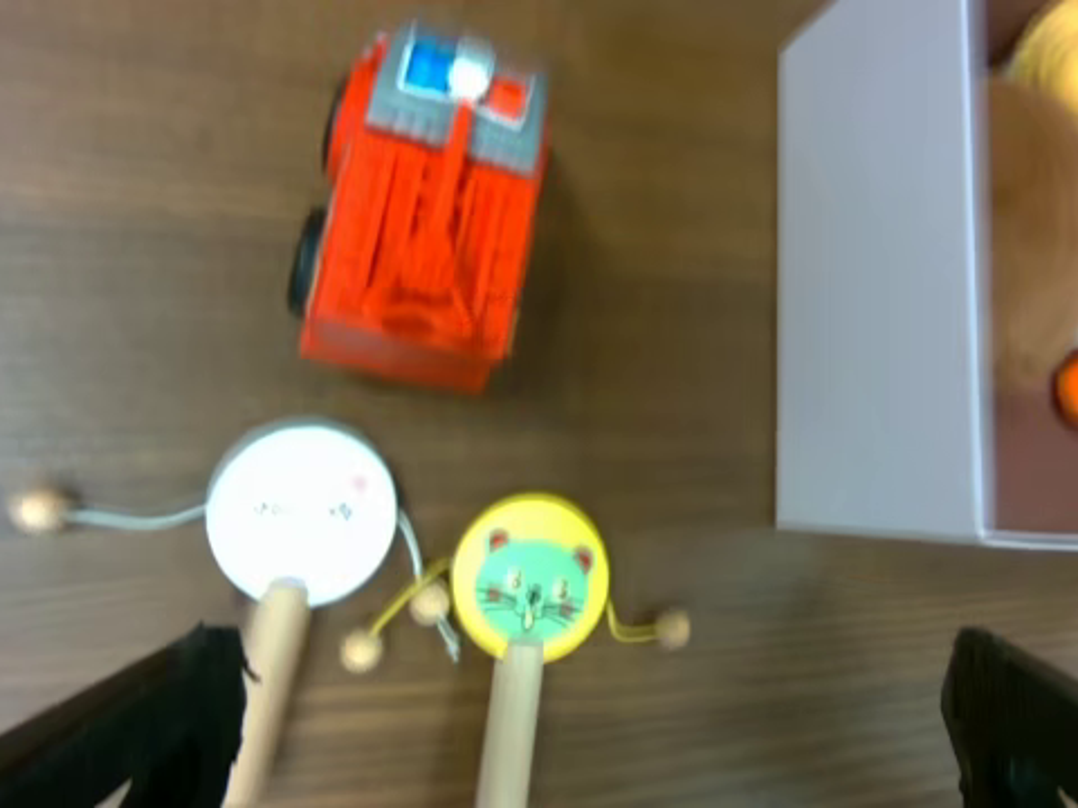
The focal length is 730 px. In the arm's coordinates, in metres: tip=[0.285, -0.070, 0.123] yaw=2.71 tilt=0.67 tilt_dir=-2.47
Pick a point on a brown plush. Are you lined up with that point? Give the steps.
Brown plush: pixel (1043, 164)
Spot straight below the gripper: (444, 571)
Gap right in the picture ≈ 0.159 m
Gap up in the picture ≈ 0.122 m
Picture right, in the arm's axes = (cos(yaw), sin(yaw)) = (cos(2.71), sin(2.71)) = (-0.908, 0.418)
Picture up, in the arm's axes = (-sin(yaw), cos(yaw)) = (-0.418, -0.908)
Move = gap right * picture right + gap up * picture up = 0.159 * (-0.908, 0.418) + 0.122 * (-0.418, -0.908) = (-0.195, -0.044) m
New position = tip + move = (0.285, -0.070) + (-0.195, -0.044) = (0.090, -0.114) m
Distance to move = sqrt((-0.195)^2 + (-0.044)^2) = 0.200 m
Lined up (within 0.02 m)? 0.200 >= 0.02, so no
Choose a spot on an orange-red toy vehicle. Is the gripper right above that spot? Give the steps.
Orange-red toy vehicle: pixel (409, 265)
Spot straight below the gripper: (444, 571)
Gap right in the picture ≈ -0.020 m
Gap up in the picture ≈ 0.071 m
Picture right, in the arm's axes = (cos(yaw), sin(yaw)) = (cos(2.71), sin(2.71)) = (-0.908, 0.418)
Picture up, in the arm's axes = (-sin(yaw), cos(yaw)) = (-0.418, -0.908)
Move = gap right * picture right + gap up * picture up = -0.020 * (-0.908, 0.418) + 0.071 * (-0.418, -0.908) = (-0.012, -0.073) m
New position = tip + move = (0.285, -0.070) + (-0.012, -0.073) = (0.273, -0.143) m
Distance to move = sqrt((-0.012)^2 + (-0.073)^2) = 0.074 m
Lined up (within 0.02 m)? 0.074 >= 0.02, so no
